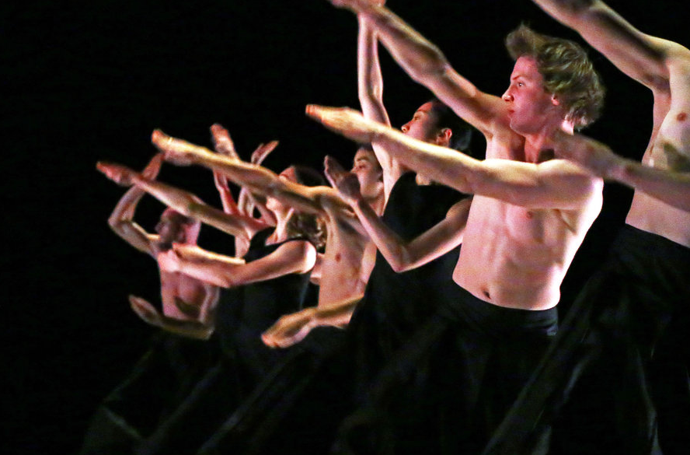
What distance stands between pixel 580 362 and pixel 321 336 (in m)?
2.04

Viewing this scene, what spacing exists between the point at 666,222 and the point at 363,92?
1674 millimetres

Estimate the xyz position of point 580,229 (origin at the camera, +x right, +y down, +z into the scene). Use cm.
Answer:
(46, 0, 346)

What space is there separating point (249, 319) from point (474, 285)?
2.77 metres

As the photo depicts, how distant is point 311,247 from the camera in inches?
234

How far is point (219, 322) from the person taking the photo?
6404 mm

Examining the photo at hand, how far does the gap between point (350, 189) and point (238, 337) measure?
3.04m

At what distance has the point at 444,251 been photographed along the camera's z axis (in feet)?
12.4

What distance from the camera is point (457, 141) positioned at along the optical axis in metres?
4.66

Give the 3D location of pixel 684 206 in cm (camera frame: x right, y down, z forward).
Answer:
(49, -3, 255)

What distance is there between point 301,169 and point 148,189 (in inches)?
58.1

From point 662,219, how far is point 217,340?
3.87m

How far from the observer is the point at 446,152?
115 inches

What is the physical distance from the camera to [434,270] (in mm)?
4189

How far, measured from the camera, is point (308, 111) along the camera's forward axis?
118 inches

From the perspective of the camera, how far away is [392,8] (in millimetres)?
7078

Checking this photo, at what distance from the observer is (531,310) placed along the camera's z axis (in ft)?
11.6

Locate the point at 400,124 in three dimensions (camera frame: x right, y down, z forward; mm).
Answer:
(232, -428, 7399)
